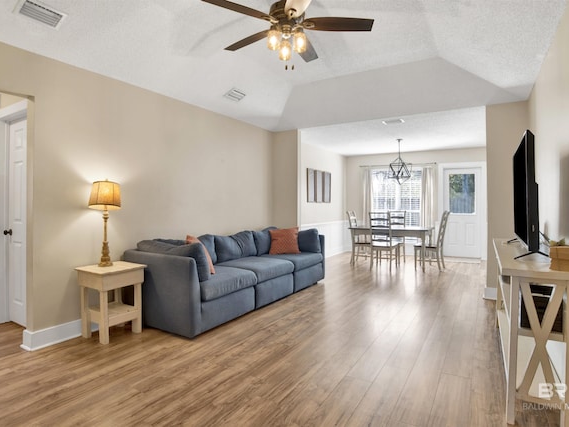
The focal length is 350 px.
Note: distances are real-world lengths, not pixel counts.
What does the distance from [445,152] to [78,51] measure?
7334mm

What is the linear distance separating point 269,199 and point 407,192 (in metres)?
4.06

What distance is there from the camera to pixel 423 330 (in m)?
3.31

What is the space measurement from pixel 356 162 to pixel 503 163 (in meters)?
4.88

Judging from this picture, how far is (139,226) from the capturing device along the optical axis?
382 cm

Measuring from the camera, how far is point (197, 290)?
3.16m

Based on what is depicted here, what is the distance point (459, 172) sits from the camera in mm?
7928

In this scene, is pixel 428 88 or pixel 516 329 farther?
pixel 428 88

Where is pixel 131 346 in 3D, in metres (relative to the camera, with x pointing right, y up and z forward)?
(-1.31, -1.13, 2.98)

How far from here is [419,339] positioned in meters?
3.09

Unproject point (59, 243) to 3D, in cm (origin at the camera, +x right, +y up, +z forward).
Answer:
(-202, -27, 313)

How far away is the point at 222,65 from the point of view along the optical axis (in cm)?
410

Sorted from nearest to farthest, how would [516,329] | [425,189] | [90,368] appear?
[516,329] < [90,368] < [425,189]

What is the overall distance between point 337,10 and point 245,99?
6.24ft

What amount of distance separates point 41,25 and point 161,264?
218 cm

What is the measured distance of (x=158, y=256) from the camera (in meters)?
3.35

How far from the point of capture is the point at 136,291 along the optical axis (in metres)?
3.29

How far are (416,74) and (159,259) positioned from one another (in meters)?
3.74

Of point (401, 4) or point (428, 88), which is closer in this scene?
point (401, 4)

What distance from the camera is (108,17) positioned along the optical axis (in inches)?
115

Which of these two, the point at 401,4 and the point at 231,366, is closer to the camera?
the point at 231,366

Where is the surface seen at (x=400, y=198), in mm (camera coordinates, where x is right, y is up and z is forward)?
(2839, 368, 8543)

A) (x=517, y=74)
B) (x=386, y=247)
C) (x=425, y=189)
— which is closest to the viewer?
(x=517, y=74)
